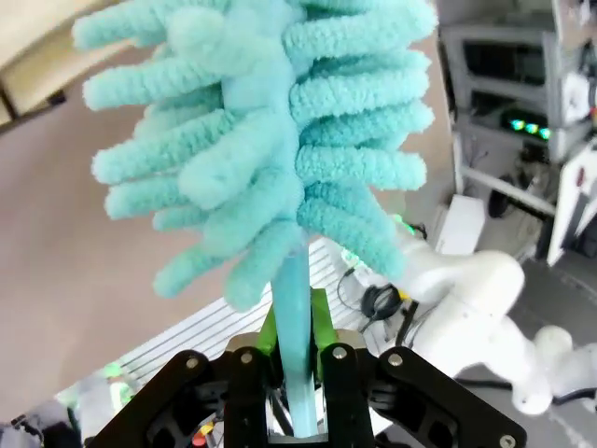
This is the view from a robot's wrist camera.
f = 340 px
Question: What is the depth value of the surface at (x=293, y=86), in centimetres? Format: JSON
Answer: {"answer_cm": 8.5}

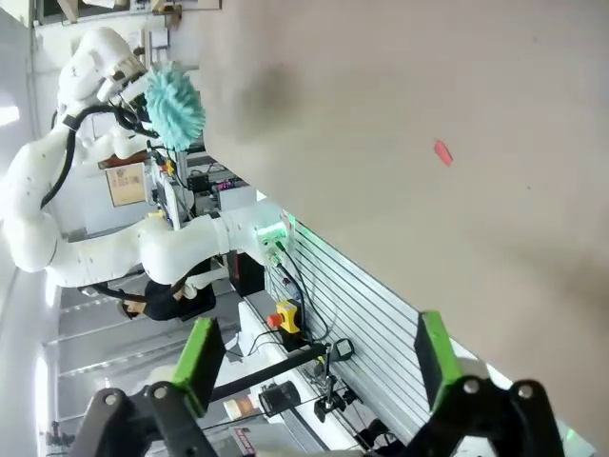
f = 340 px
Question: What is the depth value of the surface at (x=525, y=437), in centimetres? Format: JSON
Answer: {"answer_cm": 6.5}

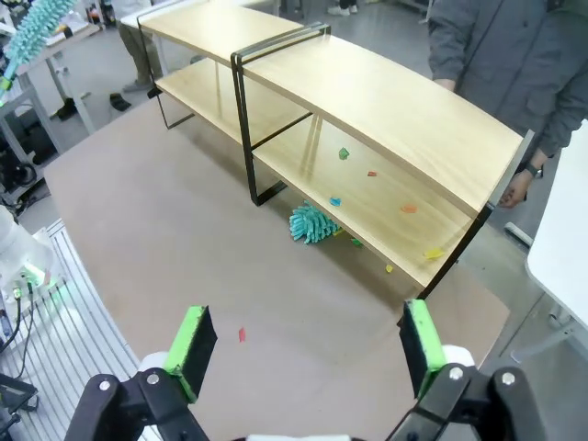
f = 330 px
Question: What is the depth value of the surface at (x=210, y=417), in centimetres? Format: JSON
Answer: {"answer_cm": 48.7}

